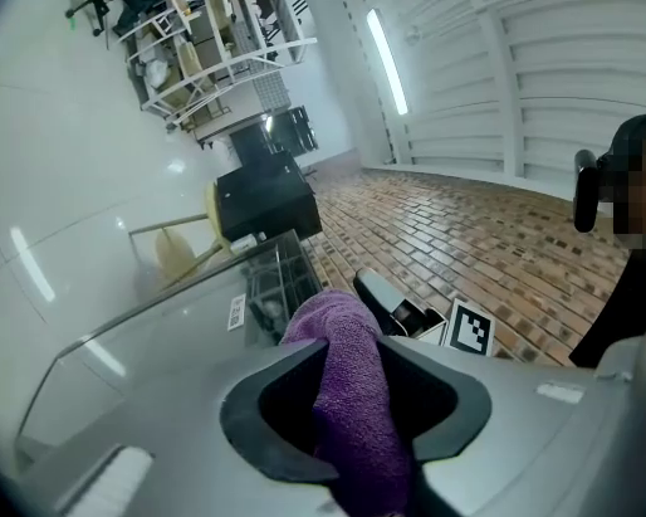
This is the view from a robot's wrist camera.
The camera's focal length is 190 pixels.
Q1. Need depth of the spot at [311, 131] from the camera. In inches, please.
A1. Maybe 127 in.

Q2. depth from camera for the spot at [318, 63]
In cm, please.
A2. The camera is 249 cm from the spot at [318, 63].

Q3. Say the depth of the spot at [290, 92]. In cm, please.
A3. It's about 276 cm away.

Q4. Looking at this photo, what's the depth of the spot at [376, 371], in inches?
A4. Approximately 4 in.

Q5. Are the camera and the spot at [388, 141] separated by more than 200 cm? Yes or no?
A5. yes

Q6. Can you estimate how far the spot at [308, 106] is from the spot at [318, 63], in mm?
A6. Roughly 879 mm.

